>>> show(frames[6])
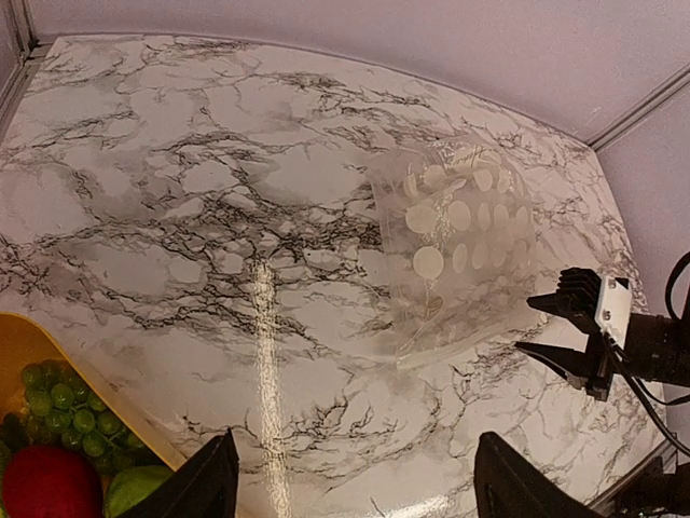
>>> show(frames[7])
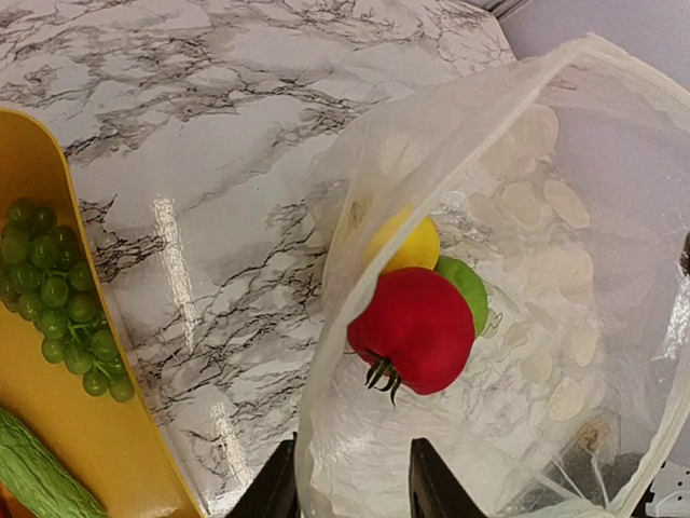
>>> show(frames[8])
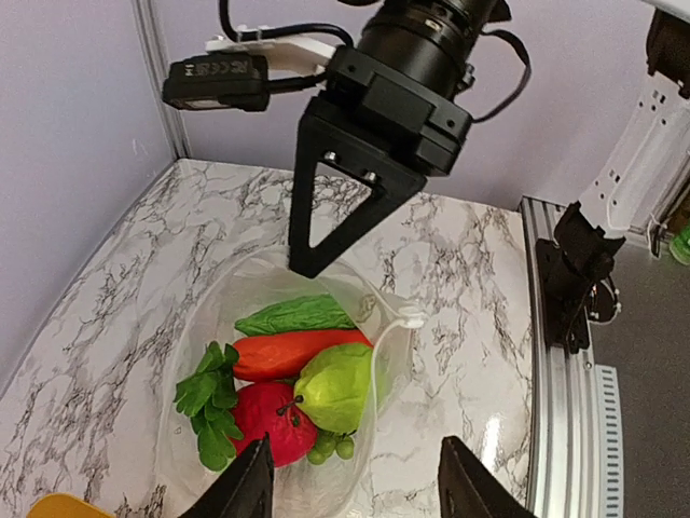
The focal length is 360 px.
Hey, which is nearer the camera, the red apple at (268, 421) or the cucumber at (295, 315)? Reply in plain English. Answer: The red apple is closest.
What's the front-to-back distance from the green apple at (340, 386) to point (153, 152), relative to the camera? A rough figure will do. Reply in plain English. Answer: It's 0.42 m deeper.
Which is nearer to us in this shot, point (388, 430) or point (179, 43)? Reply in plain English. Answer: Point (388, 430) is nearer.
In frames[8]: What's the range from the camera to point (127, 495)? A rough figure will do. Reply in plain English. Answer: 0.30 m.
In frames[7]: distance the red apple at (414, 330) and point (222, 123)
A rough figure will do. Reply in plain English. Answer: 0.22 m
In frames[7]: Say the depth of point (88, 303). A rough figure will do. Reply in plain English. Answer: 0.18 m from the camera.
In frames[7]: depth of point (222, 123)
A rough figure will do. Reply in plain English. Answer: The camera is 0.27 m from point (222, 123).
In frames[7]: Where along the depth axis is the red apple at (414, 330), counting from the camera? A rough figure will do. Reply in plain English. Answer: The red apple at (414, 330) sits about 0.19 m away.
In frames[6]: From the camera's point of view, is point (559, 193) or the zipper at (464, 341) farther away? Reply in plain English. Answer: My answer is point (559, 193).
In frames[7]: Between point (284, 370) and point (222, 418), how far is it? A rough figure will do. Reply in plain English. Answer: They're about 0.06 m apart.
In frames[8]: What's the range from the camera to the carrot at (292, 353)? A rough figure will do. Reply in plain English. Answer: Roughly 0.29 m.
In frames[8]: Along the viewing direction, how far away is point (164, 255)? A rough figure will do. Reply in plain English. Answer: The camera is 0.53 m from point (164, 255).
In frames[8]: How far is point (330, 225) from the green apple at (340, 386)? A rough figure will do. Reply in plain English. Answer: It comes to 0.37 m.
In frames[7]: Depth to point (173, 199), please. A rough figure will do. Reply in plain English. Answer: It's roughly 0.24 m from the lens.
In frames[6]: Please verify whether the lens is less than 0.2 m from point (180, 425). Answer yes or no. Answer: No
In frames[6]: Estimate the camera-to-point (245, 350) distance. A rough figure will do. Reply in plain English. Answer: Its depth is about 0.31 m.
